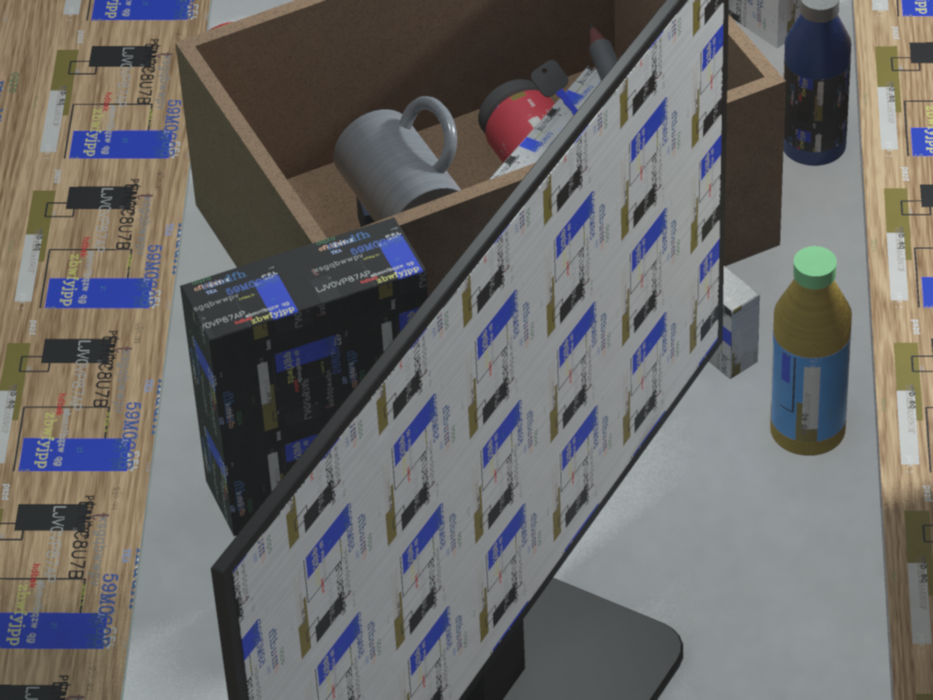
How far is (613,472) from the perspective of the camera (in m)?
2.517

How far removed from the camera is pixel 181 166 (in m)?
3.896

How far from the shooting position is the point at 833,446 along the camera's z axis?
2669mm

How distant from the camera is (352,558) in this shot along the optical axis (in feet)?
7.080

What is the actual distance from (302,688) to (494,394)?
0.234 meters

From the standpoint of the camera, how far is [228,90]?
2.796 metres

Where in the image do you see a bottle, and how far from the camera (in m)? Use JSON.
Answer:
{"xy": [811, 358], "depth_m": 2.593}

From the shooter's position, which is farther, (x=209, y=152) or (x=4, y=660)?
(x=4, y=660)

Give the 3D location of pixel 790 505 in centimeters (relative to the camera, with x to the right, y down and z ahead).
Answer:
(23.4, 11.2, 263.5)

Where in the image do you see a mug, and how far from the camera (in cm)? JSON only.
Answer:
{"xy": [396, 159], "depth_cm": 275.0}

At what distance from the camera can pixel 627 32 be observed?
292.6cm

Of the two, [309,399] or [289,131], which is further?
[289,131]

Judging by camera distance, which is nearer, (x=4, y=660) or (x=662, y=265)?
(x=662, y=265)

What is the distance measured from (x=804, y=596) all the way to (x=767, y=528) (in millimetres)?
68

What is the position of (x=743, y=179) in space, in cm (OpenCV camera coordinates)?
(20.9, -12.9, 274.9)

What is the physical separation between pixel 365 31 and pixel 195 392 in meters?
0.374

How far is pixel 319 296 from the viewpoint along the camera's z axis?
98.88 inches

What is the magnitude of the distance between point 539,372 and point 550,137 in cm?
49.1

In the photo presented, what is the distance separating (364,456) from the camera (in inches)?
83.49
